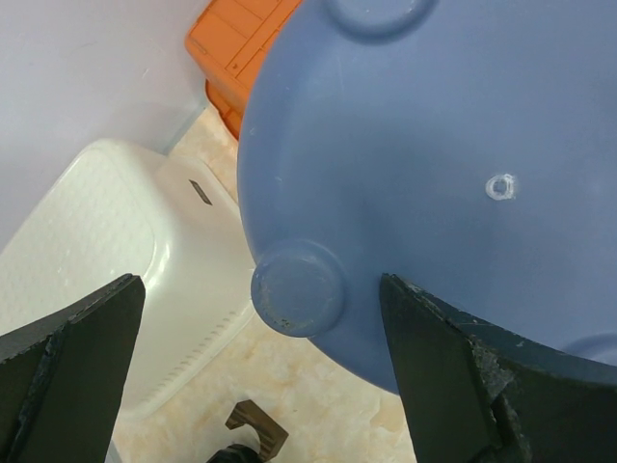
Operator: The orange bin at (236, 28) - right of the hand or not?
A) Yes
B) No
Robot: B
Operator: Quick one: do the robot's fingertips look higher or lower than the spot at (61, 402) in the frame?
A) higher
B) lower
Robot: A
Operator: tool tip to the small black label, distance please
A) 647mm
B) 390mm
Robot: B
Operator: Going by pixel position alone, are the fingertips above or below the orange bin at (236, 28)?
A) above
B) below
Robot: B
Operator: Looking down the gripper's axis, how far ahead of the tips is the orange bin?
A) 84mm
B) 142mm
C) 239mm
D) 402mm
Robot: D
